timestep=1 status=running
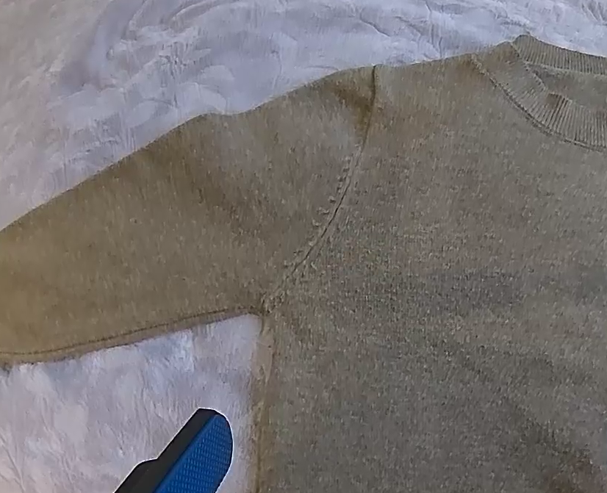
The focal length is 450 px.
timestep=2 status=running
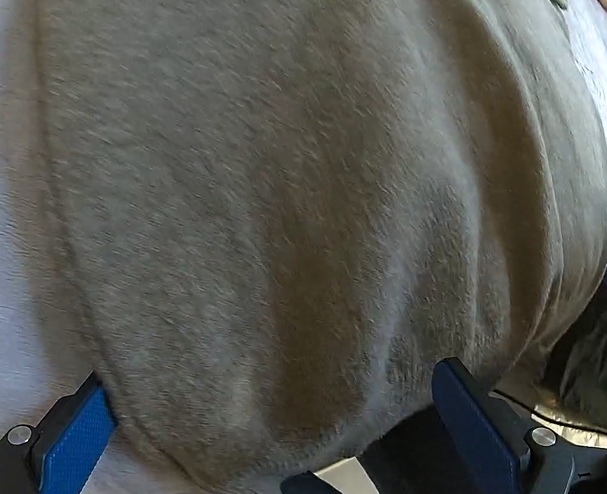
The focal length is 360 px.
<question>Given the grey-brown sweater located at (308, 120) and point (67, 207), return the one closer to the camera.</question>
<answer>point (67, 207)</answer>
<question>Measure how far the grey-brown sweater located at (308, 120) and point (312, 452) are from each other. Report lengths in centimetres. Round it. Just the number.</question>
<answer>12</answer>
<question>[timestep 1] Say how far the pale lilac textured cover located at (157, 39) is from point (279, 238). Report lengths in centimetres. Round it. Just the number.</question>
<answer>26</answer>
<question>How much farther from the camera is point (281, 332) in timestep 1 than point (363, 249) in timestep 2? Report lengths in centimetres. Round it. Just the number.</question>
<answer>14</answer>
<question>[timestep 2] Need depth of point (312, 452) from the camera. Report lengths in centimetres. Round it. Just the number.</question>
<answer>12</answer>
